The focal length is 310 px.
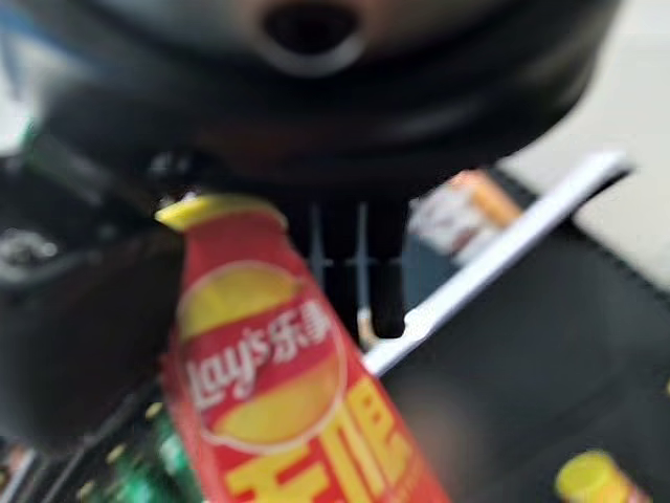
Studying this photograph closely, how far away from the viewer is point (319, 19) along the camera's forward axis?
41 mm

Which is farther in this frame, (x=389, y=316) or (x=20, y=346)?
(x=389, y=316)

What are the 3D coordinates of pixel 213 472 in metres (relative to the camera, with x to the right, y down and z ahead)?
(-0.024, 0.042, 0.063)

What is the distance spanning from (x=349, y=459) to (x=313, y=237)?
8.4cm

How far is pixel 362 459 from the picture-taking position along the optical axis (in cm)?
6.9

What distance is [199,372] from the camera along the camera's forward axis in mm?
66

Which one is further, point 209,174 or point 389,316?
point 389,316

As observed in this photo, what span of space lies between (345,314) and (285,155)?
89mm

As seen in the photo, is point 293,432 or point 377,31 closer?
point 377,31

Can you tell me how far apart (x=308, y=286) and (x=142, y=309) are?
35 mm

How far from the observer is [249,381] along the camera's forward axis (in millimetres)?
66

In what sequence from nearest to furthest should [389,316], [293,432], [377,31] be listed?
[377,31], [293,432], [389,316]

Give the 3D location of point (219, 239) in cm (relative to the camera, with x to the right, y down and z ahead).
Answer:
(-2.6, -0.5, 7.3)

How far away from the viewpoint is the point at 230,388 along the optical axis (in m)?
0.07

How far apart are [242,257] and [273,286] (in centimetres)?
1.0

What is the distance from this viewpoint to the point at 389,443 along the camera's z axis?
0.07 m

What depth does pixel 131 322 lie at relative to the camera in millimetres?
57

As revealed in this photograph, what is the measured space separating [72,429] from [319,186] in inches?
2.49

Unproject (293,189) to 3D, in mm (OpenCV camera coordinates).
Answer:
(-8, -15, 66)

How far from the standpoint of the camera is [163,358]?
0.07 metres

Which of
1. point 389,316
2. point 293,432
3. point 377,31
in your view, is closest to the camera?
point 377,31

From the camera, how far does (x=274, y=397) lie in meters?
0.07

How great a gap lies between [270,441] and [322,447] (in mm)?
11
